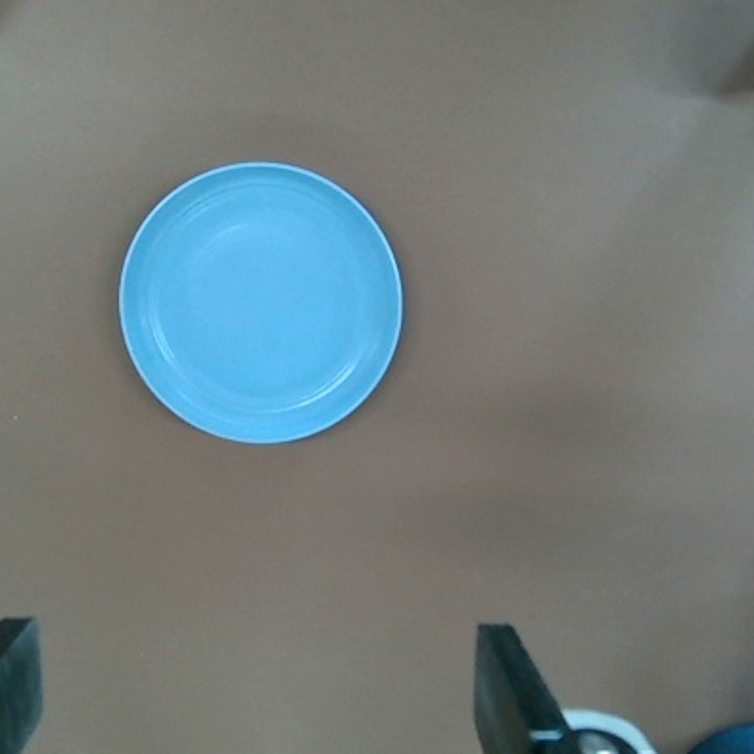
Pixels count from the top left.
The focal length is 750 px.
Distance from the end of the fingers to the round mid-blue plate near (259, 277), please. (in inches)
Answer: 15.6 in
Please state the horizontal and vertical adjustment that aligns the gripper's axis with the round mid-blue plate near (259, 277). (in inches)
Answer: left: 1.0 in, then up: 3.3 in
